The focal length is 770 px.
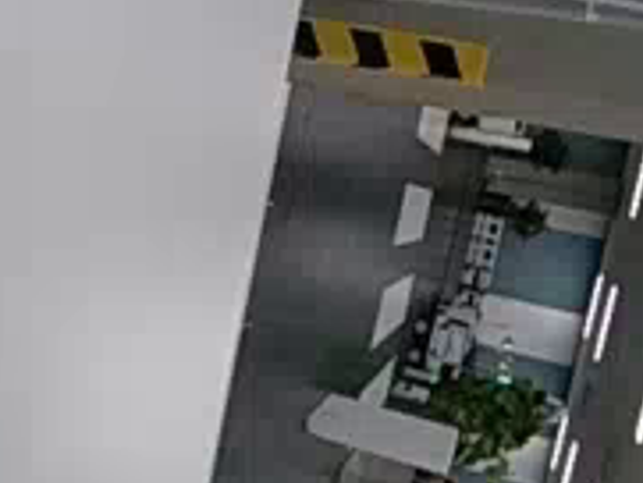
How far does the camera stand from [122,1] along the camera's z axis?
0.290m

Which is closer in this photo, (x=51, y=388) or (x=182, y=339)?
(x=51, y=388)

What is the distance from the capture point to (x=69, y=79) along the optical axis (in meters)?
0.268

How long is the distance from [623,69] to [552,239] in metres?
12.116

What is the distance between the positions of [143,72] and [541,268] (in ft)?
45.326

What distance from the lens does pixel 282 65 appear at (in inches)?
18.53

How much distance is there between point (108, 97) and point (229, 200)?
5.82 inches

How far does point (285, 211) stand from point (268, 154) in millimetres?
3042

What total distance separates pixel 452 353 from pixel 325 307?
4.961 m

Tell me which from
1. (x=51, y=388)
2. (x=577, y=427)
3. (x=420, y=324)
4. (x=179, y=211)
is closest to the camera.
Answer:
(x=51, y=388)

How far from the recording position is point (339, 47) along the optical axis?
2.052m

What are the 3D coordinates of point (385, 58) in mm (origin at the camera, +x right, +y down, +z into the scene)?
(163, -477, 2022)

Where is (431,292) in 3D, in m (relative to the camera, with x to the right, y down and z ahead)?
(1.424, 0.678, 10.224)

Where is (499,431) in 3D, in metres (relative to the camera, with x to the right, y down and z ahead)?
(1.983, 2.144, 8.788)

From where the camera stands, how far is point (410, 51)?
1.995 m

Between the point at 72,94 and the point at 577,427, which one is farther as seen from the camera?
the point at 577,427

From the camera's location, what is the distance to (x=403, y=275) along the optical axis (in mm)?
7422

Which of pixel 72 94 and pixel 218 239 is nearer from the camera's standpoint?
pixel 72 94

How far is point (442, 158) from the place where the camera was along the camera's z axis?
28.052 feet

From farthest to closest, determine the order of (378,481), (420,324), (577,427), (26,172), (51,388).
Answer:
(577,427)
(420,324)
(378,481)
(51,388)
(26,172)

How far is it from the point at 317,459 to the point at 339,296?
4.193ft

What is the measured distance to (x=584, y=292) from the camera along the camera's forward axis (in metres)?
13.392

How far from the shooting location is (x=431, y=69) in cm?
199.3
